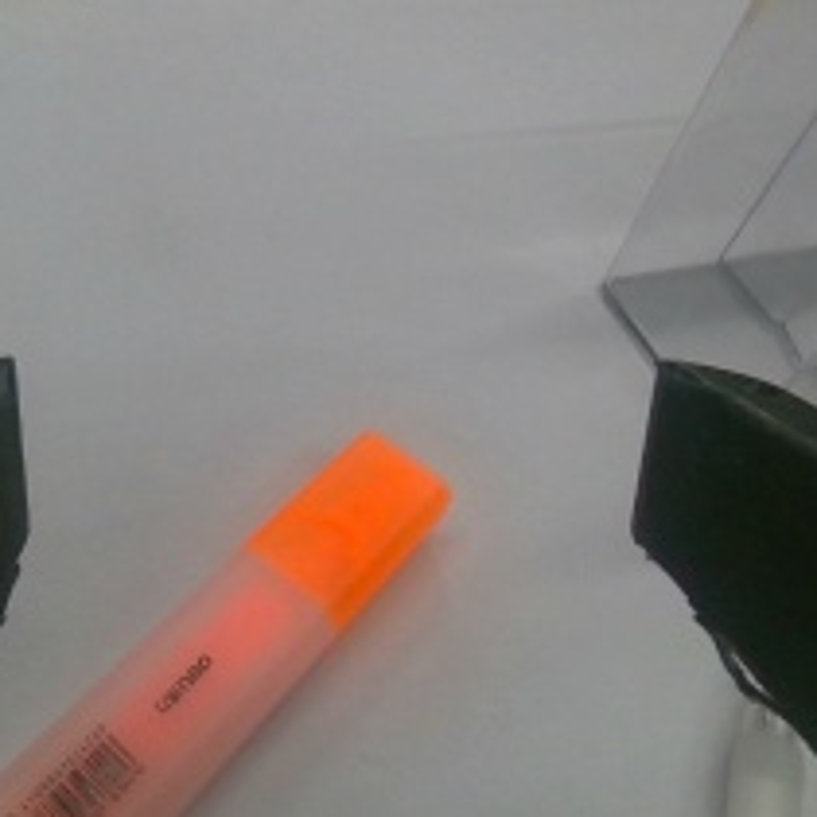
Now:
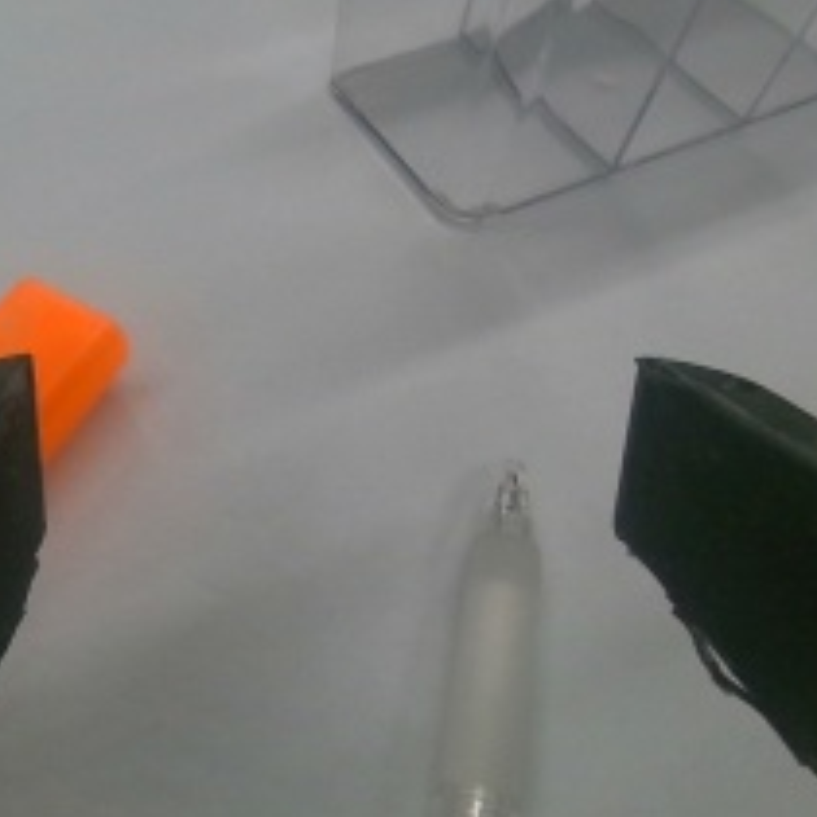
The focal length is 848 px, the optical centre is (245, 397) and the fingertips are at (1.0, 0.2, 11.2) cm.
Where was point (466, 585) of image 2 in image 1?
[729, 774]
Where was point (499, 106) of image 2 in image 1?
[754, 329]
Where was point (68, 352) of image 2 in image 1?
[403, 504]
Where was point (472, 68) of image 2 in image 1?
[731, 294]
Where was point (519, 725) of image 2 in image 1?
out of view
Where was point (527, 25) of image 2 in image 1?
[779, 264]
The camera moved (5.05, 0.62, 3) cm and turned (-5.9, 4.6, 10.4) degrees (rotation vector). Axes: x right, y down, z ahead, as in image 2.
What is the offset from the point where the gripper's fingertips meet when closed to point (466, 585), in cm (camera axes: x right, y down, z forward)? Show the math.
Same point in image 1: (729, 774)
Lens distortion: small
Corrected for the turn = (729, 774) rotated by (5.9, -4.6, -10.4) degrees = (676, 581)
Disparity in x = 676 - 466 = 210 px
Pixels from centre = 676 - 245 = 431 px
Depth = (focal length · move right - pixels from centre · move ahead) / disparity = (848 · 5.05 - 431 · 3) / 210 = (4282.4 - 1293) / 210 = 2989.4 / 210 = 14.2 cm
Right of the camera = (x - centre x) · depth / focal length = (466 - 245) · 14.2 / 848 = 3.7 cm
Down from the camera = (y - centre y) · depth / focal length = (585 - 397) · 14.2 / 848 = 3.1 cm
Offset = (right, down, depth) - fingertips = (3.7, 3.1, 14.2) - (1.0, 0.2, 11.2) = (2.7, 2.9, 3.0) cm
Is that point where the fingertips would close? no
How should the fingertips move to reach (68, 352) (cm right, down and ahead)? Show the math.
Same point in image 1: (403, 504)
Lens distortion: small
Corrected for the turn = (403, 504) rotated by (5.9, -4.6, -10.4) degrees = (342, 392)
Disparity in x = 342 - 68 = 274 px
Pixels from centre = 342 - 245 = 97 px
Depth = (focal length · move right - pixels from centre · move ahead) / disparity = (848 · 5.05 - 97 · 3) / 274 = (4282.4 - 291) / 274 = 3991.4 / 274 = 14.6 cm
Right of the camera = (x - centre x) · depth / focal length = (68 - 245) · 14.6 / 848 = -3.0 cm
Down from the camera = (y - centre y) · depth / focal length = (352 - 397) · 14.6 / 848 = -0.8 cm
Offset = (right, down, depth) - fingertips = (-3.0, -0.8, 14.6) - (1.0, 0.2, 11.2) = (-4.0, -1.0, 3.4) cm
Is that point where the fingertips would close? no
